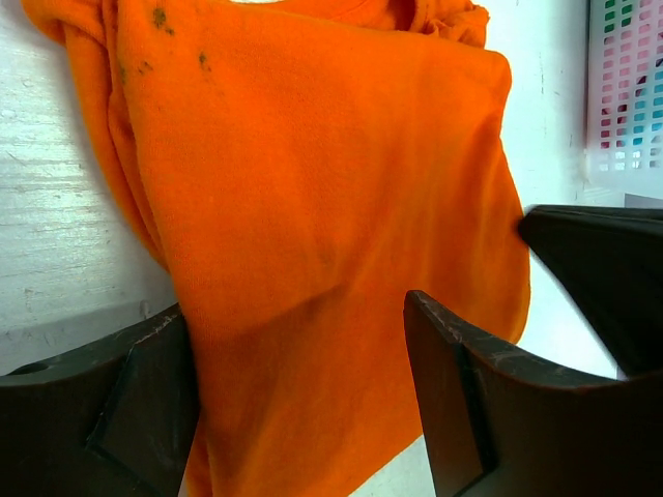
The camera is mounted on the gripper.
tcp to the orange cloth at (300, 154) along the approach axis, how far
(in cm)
~4 cm
